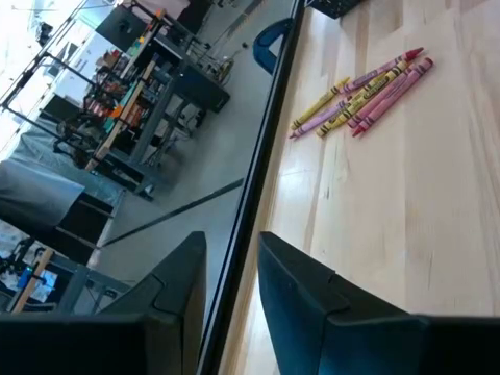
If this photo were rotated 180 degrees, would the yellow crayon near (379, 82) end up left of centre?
yes

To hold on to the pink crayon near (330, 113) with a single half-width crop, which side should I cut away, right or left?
left

